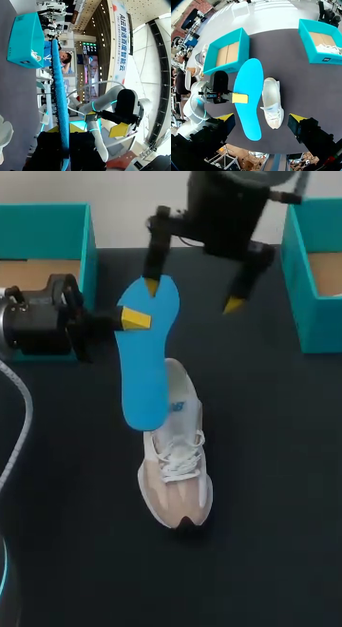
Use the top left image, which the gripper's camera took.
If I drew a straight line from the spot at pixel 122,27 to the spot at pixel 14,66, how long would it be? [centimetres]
743 centimetres
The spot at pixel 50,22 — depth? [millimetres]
4119 millimetres
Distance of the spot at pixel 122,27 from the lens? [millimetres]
5215 millimetres
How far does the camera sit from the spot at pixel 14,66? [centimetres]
37 centimetres
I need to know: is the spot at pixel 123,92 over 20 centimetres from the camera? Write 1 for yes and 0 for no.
1
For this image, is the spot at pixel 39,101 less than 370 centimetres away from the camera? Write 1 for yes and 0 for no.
1
